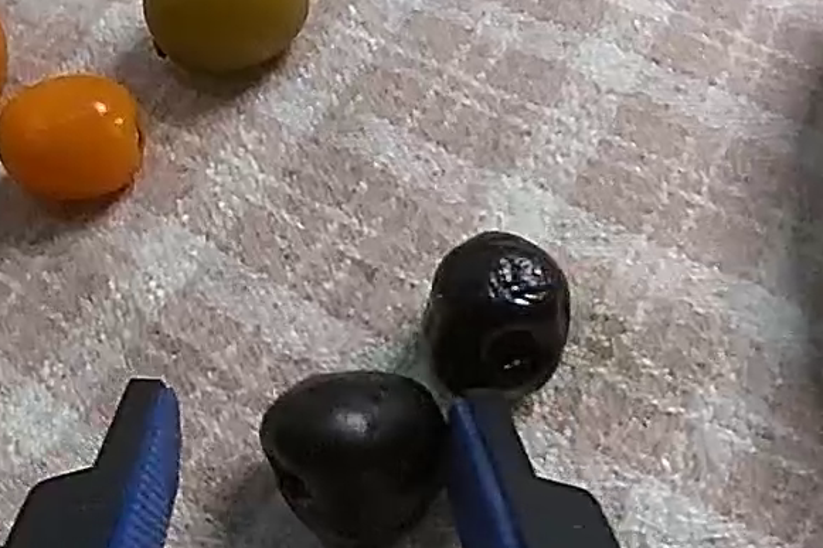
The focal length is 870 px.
Moving the dark fruit located at [354, 448] only sideways to close the gap with the small mandarin located at [71, 142], does it go left or right? left
In the camera's view, which way would the dark fruit located at [354, 448] need to slide to line up with the small mandarin located at [71, 142]: left or right? left
If you slide a card upward over the picture from the bottom, which of the dark fruit located at [354, 448] or the small mandarin located at [71, 142] disappears later? the small mandarin
